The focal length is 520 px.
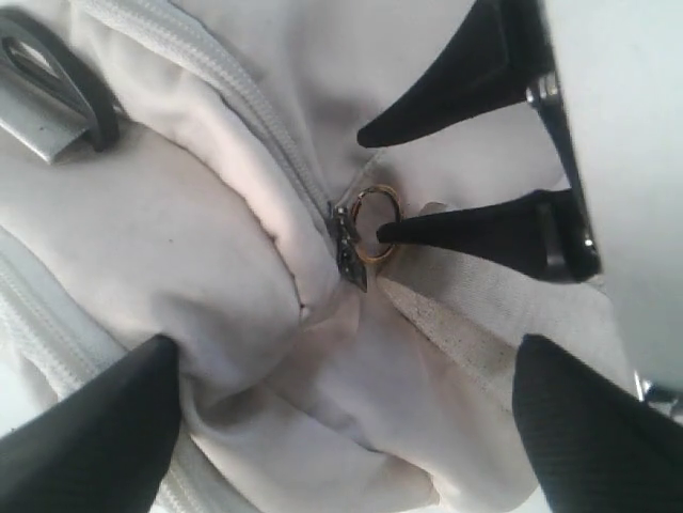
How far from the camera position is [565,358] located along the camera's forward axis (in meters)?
0.103

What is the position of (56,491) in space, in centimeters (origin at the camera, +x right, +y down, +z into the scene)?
(-3.8, 3.5, 7.1)

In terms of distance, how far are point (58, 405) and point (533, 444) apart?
0.090 m

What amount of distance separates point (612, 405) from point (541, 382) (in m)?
0.018

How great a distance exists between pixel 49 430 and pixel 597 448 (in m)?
0.085

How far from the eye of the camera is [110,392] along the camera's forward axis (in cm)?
9.1

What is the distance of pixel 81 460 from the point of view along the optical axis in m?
0.078

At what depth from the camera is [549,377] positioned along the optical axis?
10.1cm

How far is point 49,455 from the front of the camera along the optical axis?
0.072 meters

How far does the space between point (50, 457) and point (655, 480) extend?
81 millimetres

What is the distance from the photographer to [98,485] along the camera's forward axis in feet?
0.275

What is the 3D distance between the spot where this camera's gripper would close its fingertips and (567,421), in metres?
0.046

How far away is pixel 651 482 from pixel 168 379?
87mm

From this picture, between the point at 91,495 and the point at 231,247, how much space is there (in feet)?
0.198

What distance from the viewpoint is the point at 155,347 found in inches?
4.24

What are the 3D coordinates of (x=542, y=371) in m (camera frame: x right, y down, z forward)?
(0.040, 0.027, 0.104)

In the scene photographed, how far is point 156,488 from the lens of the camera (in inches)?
4.23

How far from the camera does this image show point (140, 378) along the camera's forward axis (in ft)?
0.322

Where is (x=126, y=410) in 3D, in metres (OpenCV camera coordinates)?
(-0.037, 0.031, 0.093)
